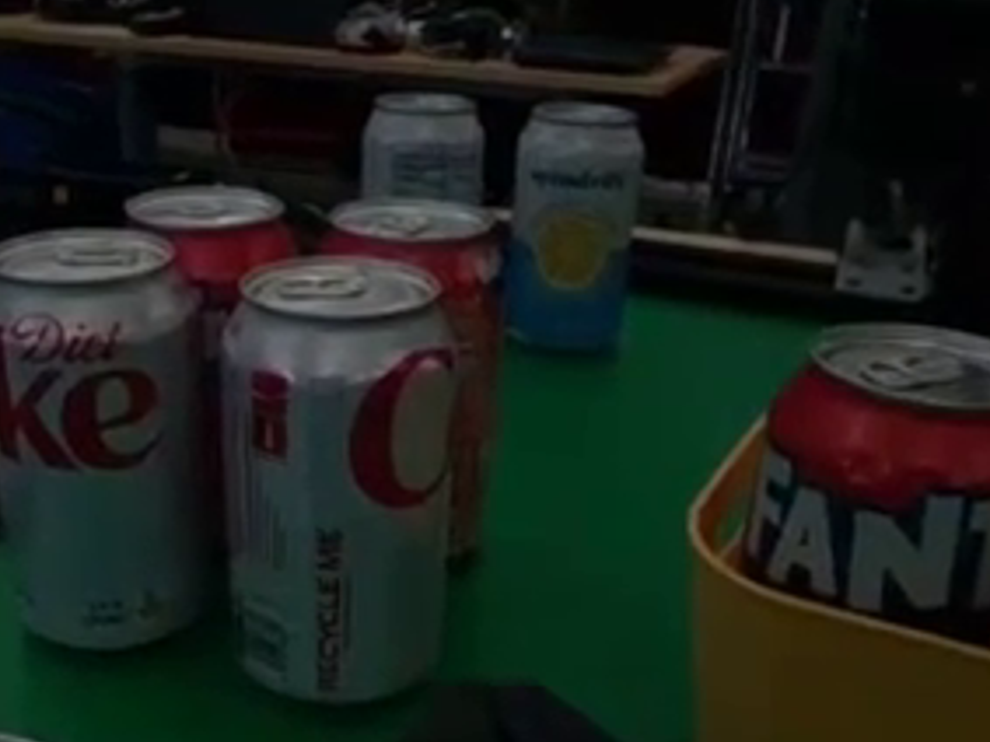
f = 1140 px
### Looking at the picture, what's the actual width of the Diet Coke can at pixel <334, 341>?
~6.0 cm

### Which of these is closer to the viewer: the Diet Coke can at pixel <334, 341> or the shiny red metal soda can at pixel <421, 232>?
the Diet Coke can

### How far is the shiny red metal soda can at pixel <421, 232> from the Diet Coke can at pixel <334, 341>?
~9.0 cm

